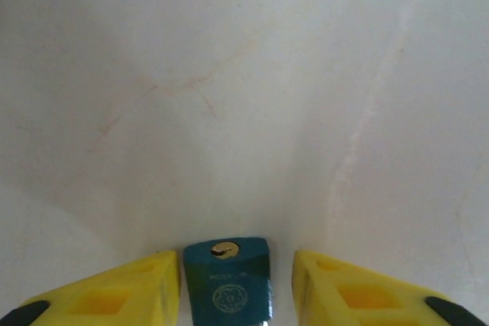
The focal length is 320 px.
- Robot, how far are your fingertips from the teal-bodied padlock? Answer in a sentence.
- Measured from the fingertips, the teal-bodied padlock is 0.8 cm away.
